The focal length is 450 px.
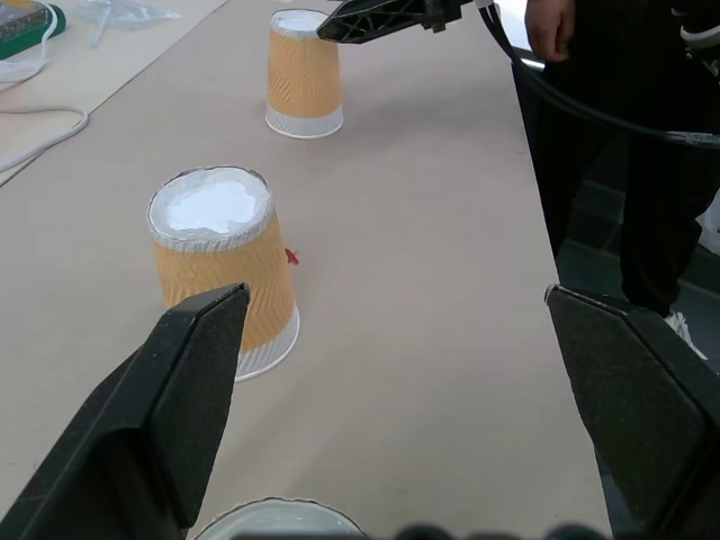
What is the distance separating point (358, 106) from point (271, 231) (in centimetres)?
27.9

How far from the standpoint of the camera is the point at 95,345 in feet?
0.77

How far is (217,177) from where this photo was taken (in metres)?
0.20

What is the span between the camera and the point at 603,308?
0.08 metres

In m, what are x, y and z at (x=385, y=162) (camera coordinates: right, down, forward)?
(0.021, -0.091, 0.370)

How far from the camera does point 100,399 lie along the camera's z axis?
0.201ft

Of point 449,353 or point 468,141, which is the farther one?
point 468,141

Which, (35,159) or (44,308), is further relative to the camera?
(35,159)

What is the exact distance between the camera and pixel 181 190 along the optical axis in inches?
7.64

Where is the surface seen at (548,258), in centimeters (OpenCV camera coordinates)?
(13.0, -0.9, 30.3)

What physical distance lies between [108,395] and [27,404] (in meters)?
0.20

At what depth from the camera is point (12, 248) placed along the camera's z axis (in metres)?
0.28

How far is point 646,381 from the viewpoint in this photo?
2.70 inches

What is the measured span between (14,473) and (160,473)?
185 mm

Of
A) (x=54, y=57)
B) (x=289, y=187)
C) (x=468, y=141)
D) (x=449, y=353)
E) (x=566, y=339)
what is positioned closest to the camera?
(x=566, y=339)

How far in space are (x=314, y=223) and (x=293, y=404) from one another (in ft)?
0.45

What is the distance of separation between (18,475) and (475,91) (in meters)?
0.49

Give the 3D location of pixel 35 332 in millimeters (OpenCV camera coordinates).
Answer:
(-176, 33, 237)

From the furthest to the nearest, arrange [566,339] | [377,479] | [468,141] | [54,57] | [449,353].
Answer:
[54,57] → [468,141] → [449,353] → [377,479] → [566,339]

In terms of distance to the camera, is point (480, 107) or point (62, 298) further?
point (480, 107)

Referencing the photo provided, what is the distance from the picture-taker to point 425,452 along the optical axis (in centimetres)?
20.5

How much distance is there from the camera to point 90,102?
41.3 cm

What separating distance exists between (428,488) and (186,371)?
0.16 m
